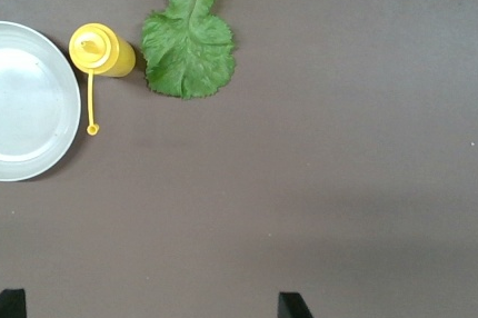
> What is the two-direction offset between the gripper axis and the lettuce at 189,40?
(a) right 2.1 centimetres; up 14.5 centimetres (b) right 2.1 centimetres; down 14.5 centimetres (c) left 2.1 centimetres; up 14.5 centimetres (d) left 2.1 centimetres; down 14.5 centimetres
(a)
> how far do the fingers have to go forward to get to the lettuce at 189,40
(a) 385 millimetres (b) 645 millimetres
(a)
